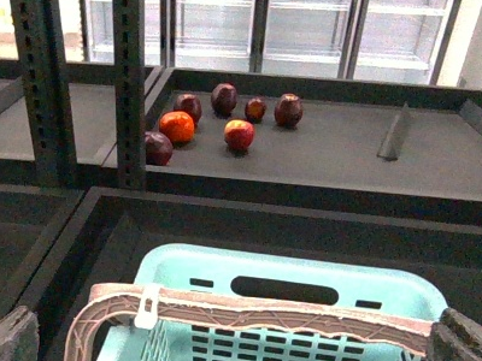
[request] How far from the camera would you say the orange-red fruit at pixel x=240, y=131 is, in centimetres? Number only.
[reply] 121.1
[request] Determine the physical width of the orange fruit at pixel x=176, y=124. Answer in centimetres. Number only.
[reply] 9.0
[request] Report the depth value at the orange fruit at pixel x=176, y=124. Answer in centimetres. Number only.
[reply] 122.4
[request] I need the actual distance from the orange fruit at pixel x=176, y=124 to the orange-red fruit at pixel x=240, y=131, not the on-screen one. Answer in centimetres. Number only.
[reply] 16.3
